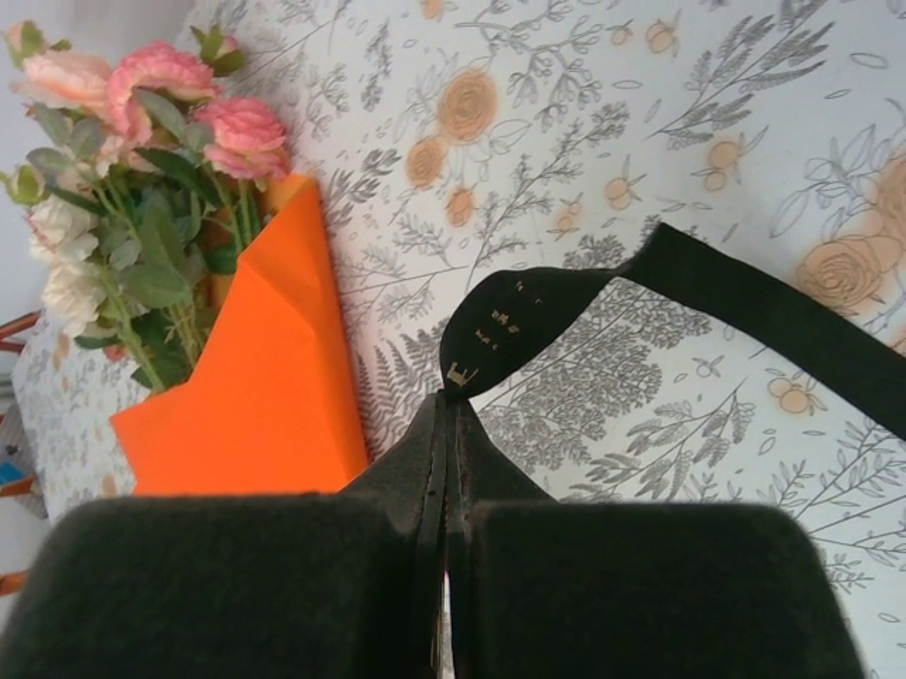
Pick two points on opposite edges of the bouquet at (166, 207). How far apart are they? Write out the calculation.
Physical size ≈ 17.8 cm
Opposite edges: (19, 204), (259, 210)
Apparent size = √((259 − 19)² + (210 − 204)²) = 240 px
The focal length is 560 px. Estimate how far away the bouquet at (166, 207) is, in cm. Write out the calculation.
Depth = focal length × physical size / apparent size = 560 × 17.8 / 240 = 41.5 cm
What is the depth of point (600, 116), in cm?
26.6
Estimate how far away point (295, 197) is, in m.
0.37
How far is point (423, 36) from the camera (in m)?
0.33
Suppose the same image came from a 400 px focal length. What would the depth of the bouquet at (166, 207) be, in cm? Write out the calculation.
Depth = focal length × physical size / apparent size = 400 × 17.8 / 240 = 29.7 cm
